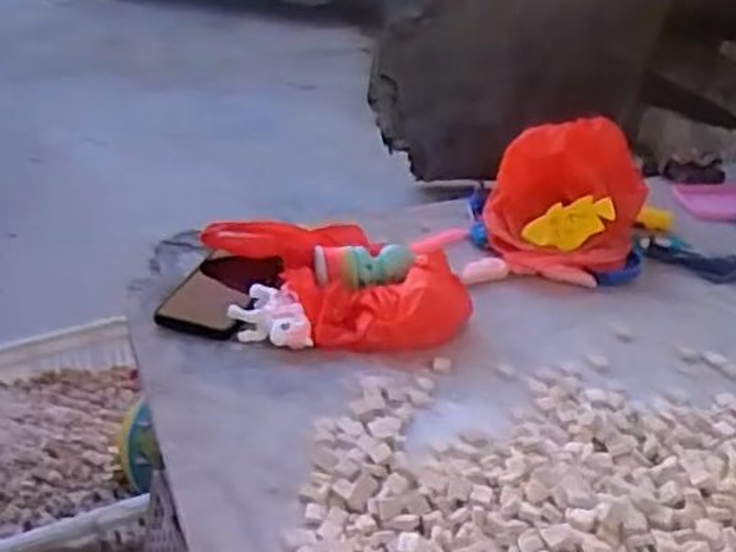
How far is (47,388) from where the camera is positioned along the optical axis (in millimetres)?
1436

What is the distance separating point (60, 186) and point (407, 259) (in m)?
1.531

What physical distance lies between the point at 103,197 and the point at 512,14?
3.805ft

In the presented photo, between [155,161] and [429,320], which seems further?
[155,161]

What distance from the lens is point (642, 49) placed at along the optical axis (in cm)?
167.5

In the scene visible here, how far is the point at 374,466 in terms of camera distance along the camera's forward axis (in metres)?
0.721

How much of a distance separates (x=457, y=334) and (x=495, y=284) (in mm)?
154

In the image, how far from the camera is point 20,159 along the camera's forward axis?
90.45 inches

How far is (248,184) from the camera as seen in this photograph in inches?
96.08

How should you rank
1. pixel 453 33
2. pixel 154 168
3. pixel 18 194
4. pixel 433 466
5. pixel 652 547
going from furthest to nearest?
pixel 154 168
pixel 18 194
pixel 453 33
pixel 433 466
pixel 652 547

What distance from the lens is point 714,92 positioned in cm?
166.4

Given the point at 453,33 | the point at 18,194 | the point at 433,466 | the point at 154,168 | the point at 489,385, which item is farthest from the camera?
the point at 154,168

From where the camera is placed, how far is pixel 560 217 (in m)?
1.063

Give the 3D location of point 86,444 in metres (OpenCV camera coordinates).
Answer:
(-0.399, 0.239, 1.273)

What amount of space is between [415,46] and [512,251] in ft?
2.785

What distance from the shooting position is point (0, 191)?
216.2 centimetres

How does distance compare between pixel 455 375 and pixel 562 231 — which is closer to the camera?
pixel 455 375

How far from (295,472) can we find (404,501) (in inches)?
3.57

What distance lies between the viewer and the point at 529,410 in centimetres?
81.6

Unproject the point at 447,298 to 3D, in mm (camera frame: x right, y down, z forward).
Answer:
(78, 22, 897)

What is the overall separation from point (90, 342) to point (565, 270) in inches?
33.41

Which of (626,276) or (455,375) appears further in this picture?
(626,276)

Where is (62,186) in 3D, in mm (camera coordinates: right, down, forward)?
(-757, -223, 2230)
